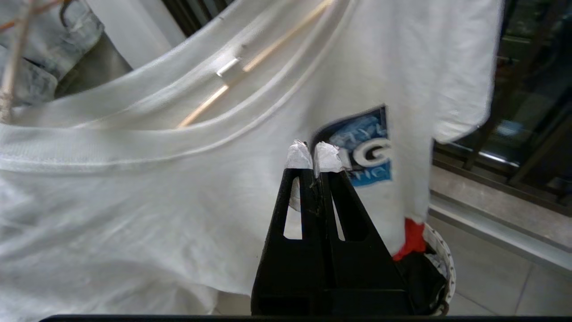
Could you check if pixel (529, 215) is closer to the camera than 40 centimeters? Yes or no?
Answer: no
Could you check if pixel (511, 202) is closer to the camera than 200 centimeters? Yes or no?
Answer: yes
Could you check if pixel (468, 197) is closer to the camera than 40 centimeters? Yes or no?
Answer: no
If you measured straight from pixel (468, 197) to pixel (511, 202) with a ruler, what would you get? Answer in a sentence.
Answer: The distance separating pixel (468, 197) and pixel (511, 202) is roughly 109 millimeters.
